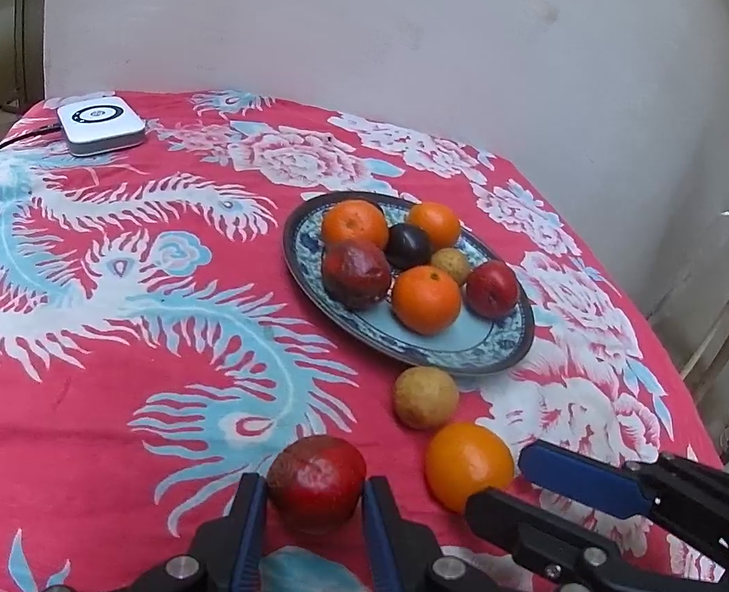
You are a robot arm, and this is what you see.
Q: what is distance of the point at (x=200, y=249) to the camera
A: Approximately 205 millimetres.
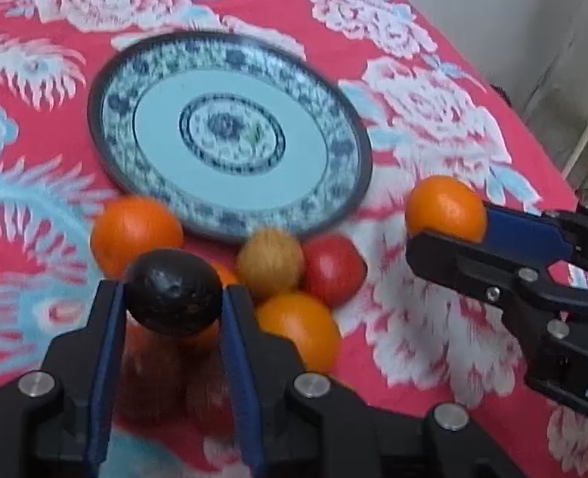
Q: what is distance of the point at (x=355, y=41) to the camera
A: Approximately 341 millimetres.
